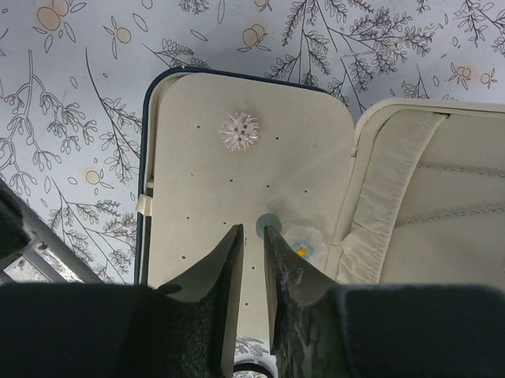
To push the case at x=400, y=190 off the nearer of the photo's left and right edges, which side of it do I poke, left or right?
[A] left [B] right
A
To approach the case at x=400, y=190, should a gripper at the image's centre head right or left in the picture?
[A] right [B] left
A
